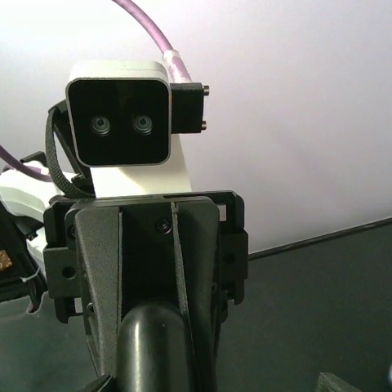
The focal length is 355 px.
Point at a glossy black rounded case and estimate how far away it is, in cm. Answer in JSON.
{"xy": [152, 342], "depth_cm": 11.4}
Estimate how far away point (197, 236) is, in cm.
15.0
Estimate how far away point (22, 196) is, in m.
0.407
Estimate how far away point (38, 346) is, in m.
0.629
